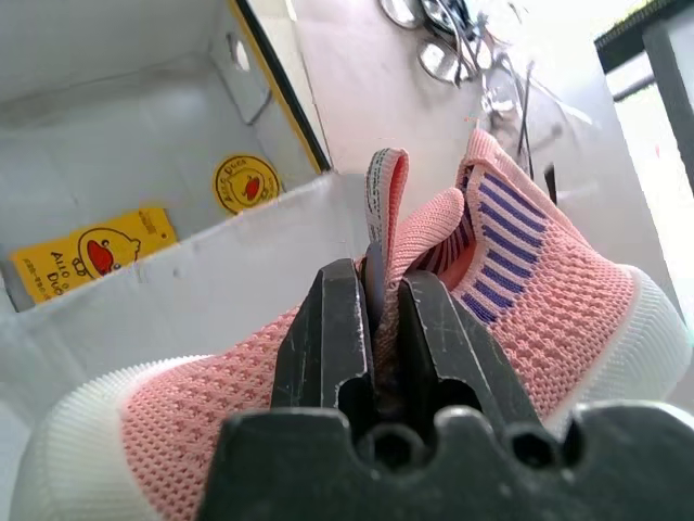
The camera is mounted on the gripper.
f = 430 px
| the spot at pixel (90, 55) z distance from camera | 10 inches |
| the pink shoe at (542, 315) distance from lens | 4 inches |
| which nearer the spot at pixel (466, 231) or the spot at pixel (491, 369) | the spot at pixel (491, 369) |
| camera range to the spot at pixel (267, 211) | 11 inches |
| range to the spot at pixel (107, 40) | 10 inches |
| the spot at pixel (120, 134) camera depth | 10 inches |
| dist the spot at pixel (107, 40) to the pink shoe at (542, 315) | 11 inches |
